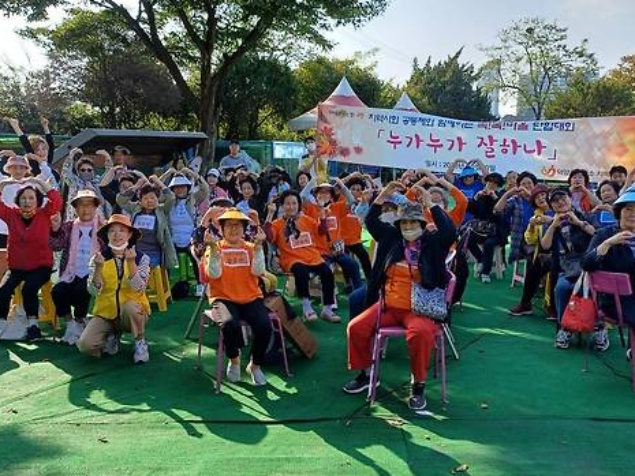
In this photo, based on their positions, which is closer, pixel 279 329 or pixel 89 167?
pixel 279 329

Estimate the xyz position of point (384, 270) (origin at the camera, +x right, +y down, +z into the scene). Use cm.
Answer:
(50, 24, 477)

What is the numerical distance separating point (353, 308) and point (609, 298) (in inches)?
82.0

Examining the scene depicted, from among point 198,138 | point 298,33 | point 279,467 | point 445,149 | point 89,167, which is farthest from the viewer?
point 298,33

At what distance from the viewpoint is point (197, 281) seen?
8278 millimetres

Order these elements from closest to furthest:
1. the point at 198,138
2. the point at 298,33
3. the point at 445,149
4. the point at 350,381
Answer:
the point at 350,381, the point at 445,149, the point at 198,138, the point at 298,33

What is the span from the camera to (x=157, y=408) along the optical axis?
4.58 meters

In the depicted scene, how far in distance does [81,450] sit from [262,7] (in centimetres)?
1252

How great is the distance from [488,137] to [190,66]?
47.3 ft

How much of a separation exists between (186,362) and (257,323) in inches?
36.1

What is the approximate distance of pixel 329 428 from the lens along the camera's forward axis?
415 centimetres

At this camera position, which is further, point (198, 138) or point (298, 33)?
point (298, 33)

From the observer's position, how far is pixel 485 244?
8.98 meters

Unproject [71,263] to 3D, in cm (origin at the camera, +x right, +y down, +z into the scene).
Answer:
(-231, 24, 618)

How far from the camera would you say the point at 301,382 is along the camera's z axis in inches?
198

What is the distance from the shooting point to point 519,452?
3.76 m

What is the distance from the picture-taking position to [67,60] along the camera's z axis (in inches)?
961

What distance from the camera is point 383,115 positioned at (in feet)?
34.1

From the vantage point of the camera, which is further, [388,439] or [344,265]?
[344,265]

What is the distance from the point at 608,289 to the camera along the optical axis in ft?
16.0

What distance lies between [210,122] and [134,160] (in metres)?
3.84

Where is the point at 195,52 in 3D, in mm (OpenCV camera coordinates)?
(-3650, -5594, 19440)

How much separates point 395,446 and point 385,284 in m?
1.32
